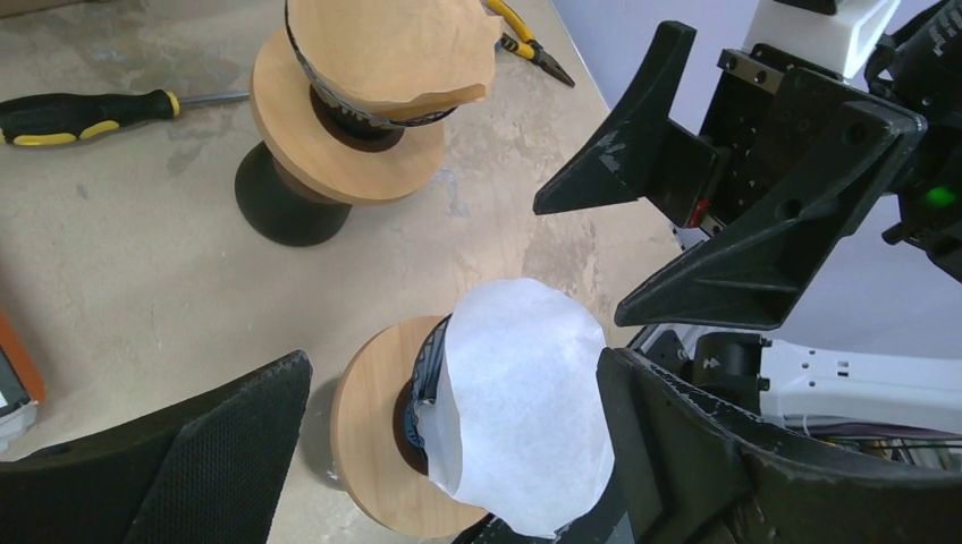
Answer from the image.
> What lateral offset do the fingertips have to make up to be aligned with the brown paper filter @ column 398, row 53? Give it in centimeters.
That's 3.2cm left.
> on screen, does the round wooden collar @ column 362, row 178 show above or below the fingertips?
The round wooden collar @ column 362, row 178 appears above the fingertips in the photo.
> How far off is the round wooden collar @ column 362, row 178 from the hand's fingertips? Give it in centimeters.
It measures 17.0cm.
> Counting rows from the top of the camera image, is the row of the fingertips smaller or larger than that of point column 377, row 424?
The row number is smaller for the fingertips.
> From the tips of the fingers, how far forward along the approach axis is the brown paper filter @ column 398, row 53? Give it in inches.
5.4in more.
